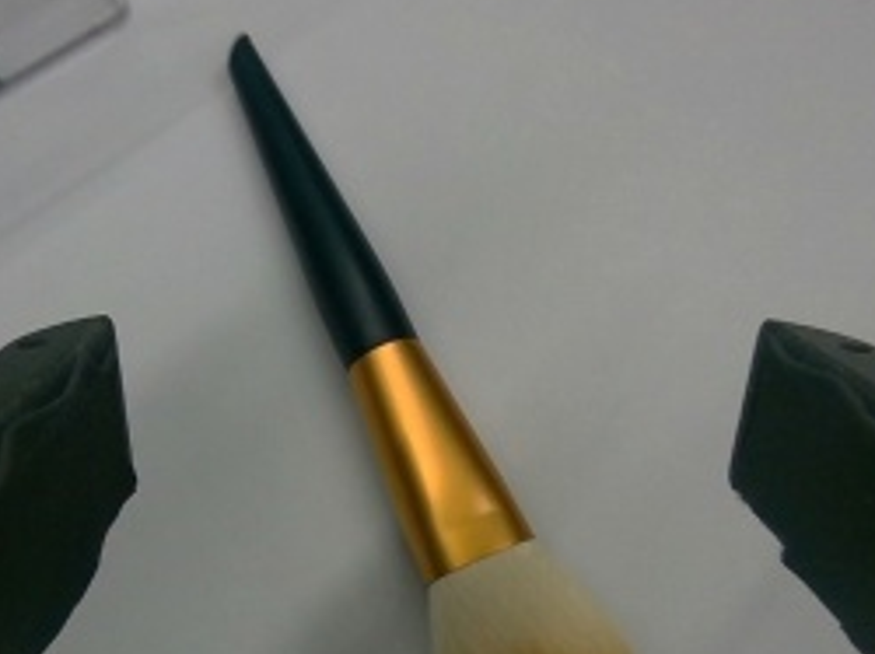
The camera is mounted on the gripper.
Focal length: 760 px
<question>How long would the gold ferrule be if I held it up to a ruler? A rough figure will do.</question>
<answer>Approximately 5 centimetres</answer>
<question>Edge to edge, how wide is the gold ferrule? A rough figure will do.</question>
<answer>Approximately 2 centimetres</answer>
